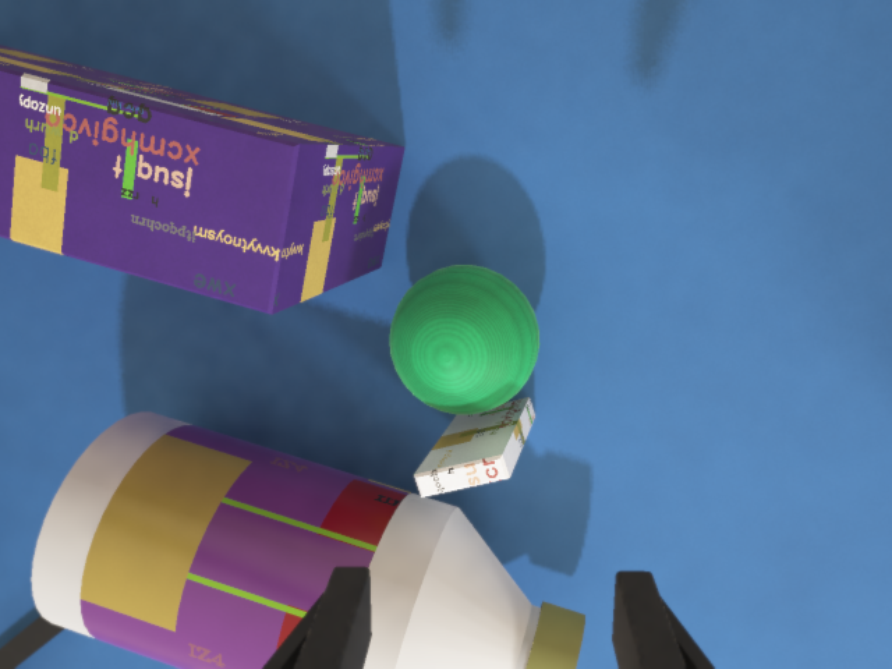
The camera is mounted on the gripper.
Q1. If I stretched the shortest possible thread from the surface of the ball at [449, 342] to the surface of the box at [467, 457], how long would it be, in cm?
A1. 0.5 cm

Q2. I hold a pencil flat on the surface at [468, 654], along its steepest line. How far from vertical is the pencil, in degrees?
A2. 49°

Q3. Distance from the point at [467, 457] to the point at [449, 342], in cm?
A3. 3.1 cm

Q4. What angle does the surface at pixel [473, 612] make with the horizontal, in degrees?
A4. 58°

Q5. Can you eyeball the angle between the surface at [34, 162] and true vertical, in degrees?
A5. 90°

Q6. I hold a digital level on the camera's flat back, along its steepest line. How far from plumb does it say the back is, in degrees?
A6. 71°

